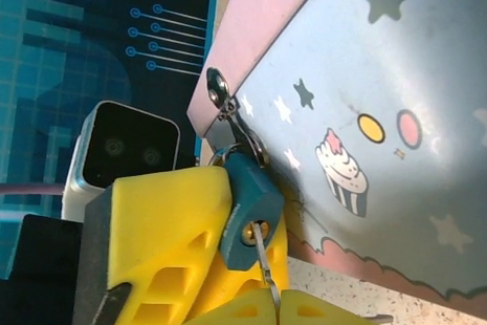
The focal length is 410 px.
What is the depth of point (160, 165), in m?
0.198
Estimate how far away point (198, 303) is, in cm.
12.3
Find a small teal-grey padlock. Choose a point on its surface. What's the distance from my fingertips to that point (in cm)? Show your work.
Where the fingertips would meet: pixel (278, 311), depth ~ 9.3 cm
Small teal-grey padlock: pixel (249, 208), depth ~ 10.4 cm
Forward = object depth - fingertip depth = 10.4 - 9.3 = 1.1 cm
Right of the fingertips ~ -0.7 cm
Down from the fingertips ~ -2.2 cm
Straight-line distance = sqrt(forward**2 + right**2 + down**2) = sqrt(1.1**2 + (-0.7)**2 + (-2.2)**2) = 2.6 cm
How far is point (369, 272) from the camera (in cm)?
9.6
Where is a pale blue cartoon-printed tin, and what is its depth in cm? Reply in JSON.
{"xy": [440, 83], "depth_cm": 5.7}
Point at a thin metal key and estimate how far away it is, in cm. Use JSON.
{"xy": [261, 250], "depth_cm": 10.7}
